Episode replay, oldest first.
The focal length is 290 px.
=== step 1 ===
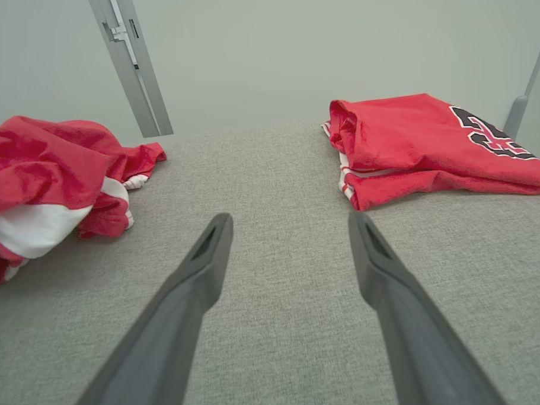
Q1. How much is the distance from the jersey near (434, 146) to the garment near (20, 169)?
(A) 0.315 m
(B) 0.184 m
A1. A

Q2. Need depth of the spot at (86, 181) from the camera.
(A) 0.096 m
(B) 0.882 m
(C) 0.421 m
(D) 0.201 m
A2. D

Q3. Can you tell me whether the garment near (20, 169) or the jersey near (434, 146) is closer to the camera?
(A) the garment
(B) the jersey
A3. A

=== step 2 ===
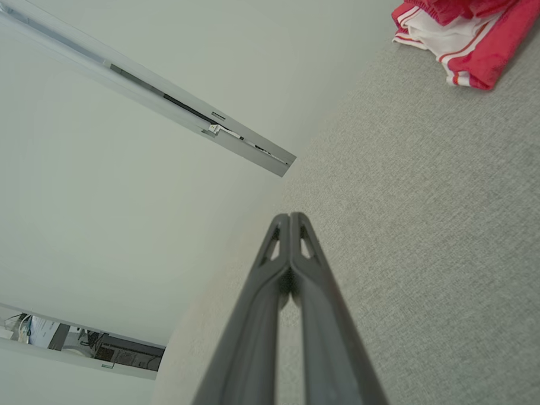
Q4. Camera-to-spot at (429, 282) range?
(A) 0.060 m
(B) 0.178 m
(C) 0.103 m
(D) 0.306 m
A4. B

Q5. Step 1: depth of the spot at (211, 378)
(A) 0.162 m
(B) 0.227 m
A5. A

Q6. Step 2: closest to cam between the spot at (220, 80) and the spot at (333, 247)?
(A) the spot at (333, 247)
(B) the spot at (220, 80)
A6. A

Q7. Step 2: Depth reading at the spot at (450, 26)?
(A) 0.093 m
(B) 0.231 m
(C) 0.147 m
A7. B

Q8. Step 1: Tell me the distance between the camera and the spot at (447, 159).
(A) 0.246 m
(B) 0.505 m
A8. A

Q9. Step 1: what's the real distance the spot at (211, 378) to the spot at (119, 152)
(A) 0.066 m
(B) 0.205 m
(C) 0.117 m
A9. B

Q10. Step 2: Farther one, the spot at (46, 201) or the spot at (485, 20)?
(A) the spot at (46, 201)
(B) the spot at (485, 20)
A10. A

